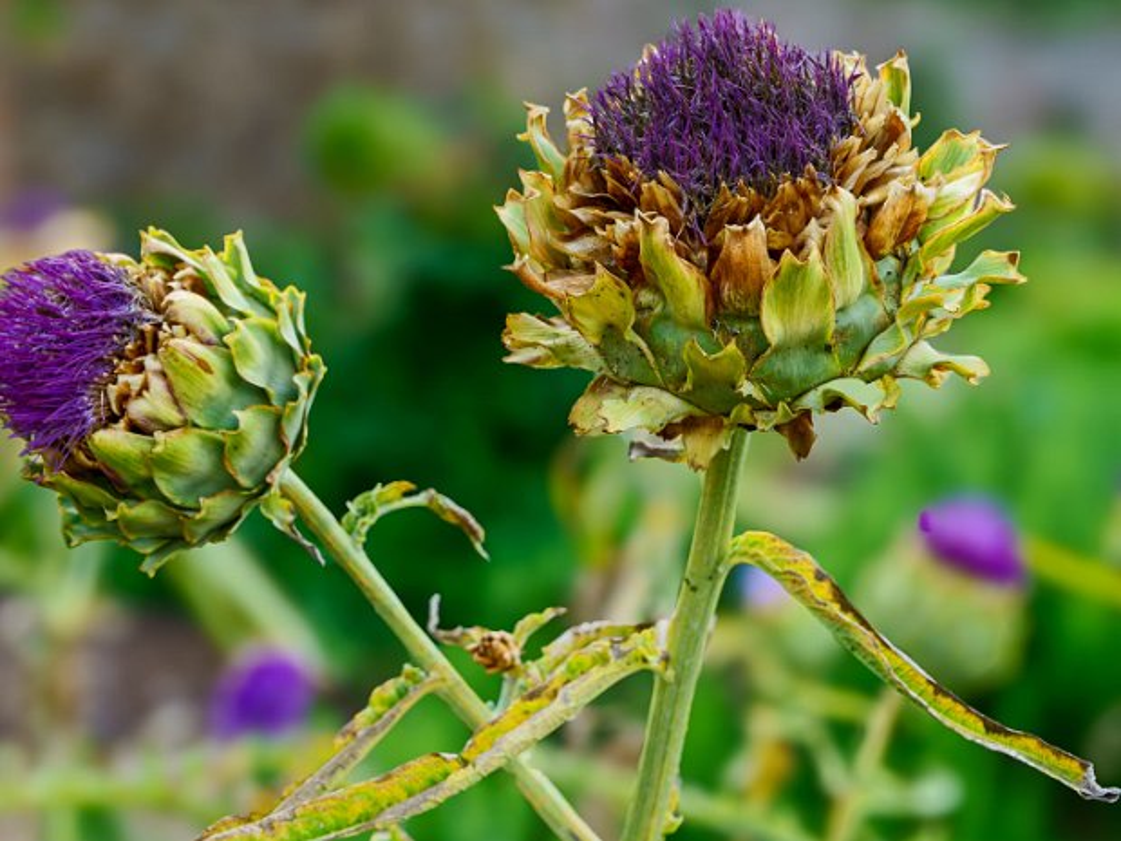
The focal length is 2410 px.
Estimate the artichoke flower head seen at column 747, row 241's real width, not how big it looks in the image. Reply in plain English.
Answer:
4.4 inches wide.
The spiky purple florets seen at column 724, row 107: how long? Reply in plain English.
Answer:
About 2.3 inches.
